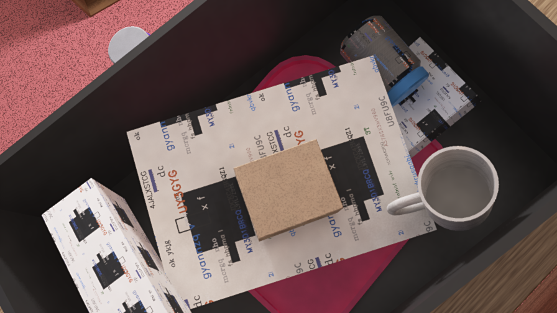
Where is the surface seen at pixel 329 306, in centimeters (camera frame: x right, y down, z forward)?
(6.6, 19.5, 68.2)

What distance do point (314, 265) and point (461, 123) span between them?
0.297 meters

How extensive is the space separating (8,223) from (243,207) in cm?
29.5

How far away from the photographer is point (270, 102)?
0.602m

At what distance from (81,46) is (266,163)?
148.8cm

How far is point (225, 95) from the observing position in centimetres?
77.6

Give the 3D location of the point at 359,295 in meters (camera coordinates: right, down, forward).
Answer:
(0.102, 0.177, 0.666)

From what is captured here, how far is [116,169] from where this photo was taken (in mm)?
747

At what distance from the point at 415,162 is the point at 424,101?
0.096 meters

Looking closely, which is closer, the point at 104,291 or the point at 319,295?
the point at 104,291

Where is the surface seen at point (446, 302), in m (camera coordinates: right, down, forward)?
(0.212, 0.184, 0.663)

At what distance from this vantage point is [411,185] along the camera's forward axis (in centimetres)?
58.3

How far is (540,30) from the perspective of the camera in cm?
50.3

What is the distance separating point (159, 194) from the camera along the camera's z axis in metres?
0.587

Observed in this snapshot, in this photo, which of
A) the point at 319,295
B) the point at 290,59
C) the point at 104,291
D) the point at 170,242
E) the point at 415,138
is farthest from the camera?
the point at 290,59

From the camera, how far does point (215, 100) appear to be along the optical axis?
76.8 centimetres

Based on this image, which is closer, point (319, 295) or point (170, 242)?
point (170, 242)

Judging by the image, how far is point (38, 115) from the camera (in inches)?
70.06

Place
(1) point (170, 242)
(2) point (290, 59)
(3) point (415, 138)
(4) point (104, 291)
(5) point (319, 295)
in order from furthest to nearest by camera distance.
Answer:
(2) point (290, 59) → (5) point (319, 295) → (3) point (415, 138) → (1) point (170, 242) → (4) point (104, 291)

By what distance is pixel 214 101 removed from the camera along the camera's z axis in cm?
77.0

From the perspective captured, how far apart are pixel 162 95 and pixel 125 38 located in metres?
0.109

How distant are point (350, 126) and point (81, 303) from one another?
39.8 cm

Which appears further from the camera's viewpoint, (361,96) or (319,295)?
(319,295)
